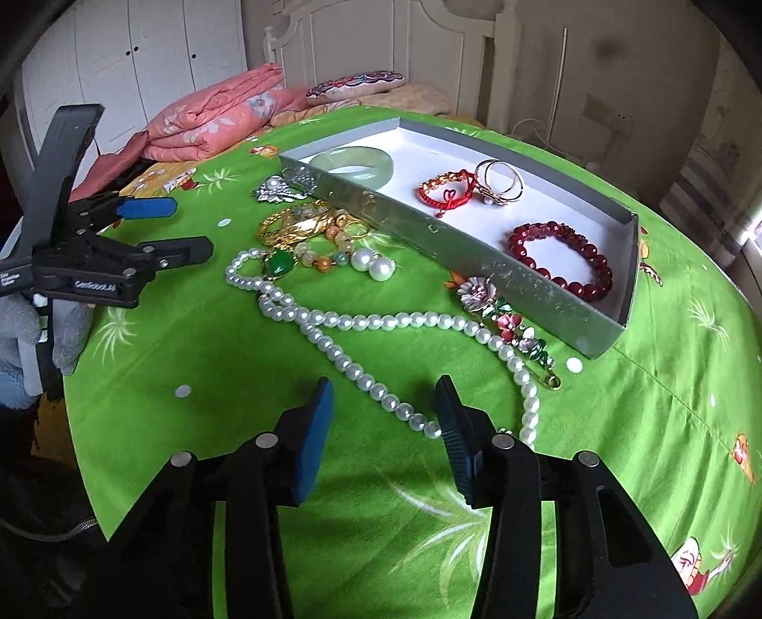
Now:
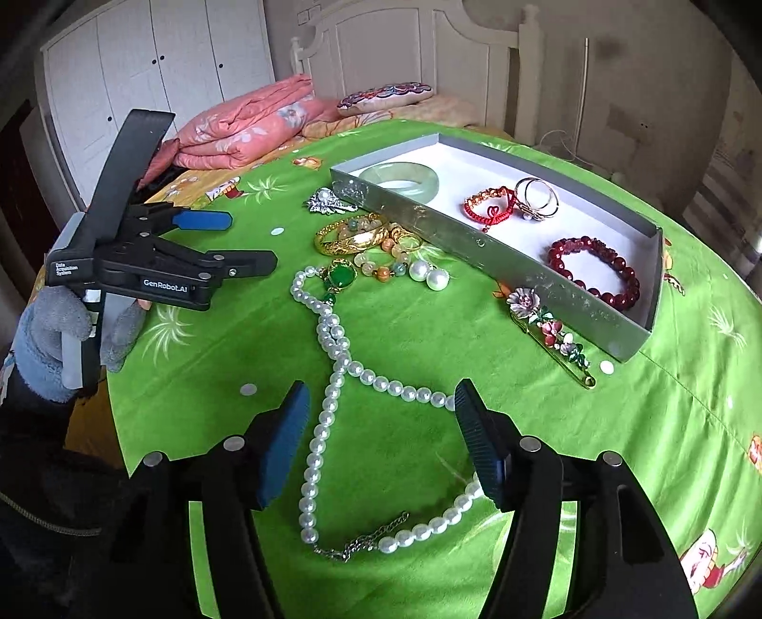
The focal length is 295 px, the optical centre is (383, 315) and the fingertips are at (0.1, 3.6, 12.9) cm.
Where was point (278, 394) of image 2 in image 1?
[212, 395]
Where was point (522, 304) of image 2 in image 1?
[475, 295]
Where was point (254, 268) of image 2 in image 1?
[187, 257]
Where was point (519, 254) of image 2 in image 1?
[474, 241]
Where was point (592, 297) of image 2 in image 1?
[558, 287]
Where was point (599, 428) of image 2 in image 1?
[565, 436]
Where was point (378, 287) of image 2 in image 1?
[318, 279]
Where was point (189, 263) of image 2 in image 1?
[120, 258]
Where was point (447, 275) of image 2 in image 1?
[392, 265]
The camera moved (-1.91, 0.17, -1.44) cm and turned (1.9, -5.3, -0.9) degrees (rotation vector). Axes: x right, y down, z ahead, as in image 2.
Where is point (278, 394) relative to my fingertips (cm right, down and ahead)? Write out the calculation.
Same point in image 1: (212, 395)
Lens distortion: too large to triangulate
Depth ~ 14.6 cm
Right of the camera ~ -5.6 cm
Down from the camera ~ 4.2 cm
Offset = (right, down, depth) - fingertips = (-5.6, 4.2, 14.6) - (0.1, 3.6, 12.9) = (-5.7, 0.6, 1.7) cm
Between the fingers? no
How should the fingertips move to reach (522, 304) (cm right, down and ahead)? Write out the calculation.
Same point in image 1: (475, 295)
Lens distortion: too large to triangulate
Depth ~ 15.8 cm
Right of the camera ~ 8.1 cm
Down from the camera ~ -0.7 cm
Offset = (right, down, depth) - fingertips = (8.1, -0.7, 15.8) - (0.1, 3.6, 12.9) = (8.0, -4.3, 2.9) cm
Between the fingers? no
